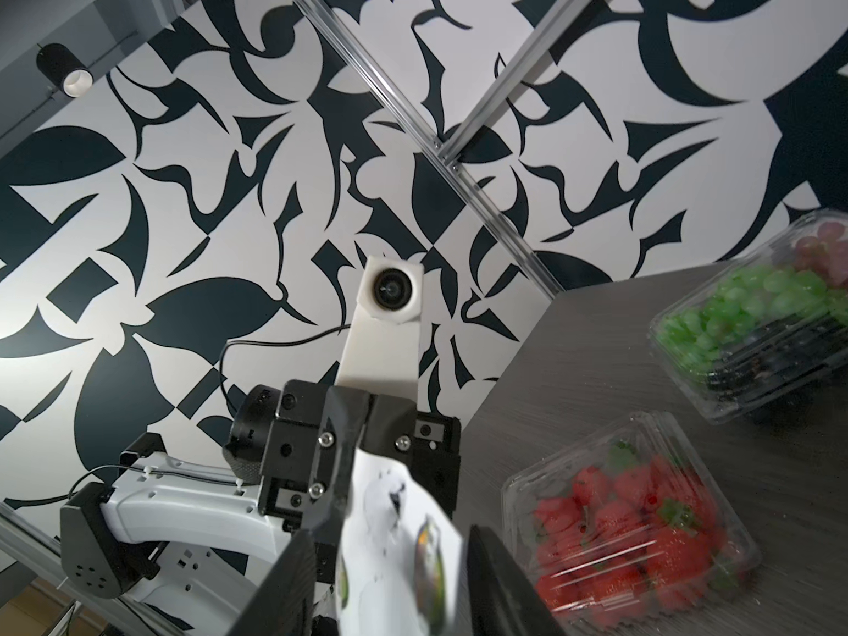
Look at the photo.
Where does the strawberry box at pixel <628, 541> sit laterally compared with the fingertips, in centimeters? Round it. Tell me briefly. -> Around 20 centimeters right.
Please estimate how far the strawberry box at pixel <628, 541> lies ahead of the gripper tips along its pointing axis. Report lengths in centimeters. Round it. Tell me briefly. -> Something like 15 centimeters.
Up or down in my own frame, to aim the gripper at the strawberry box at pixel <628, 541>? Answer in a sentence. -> Move the gripper down.
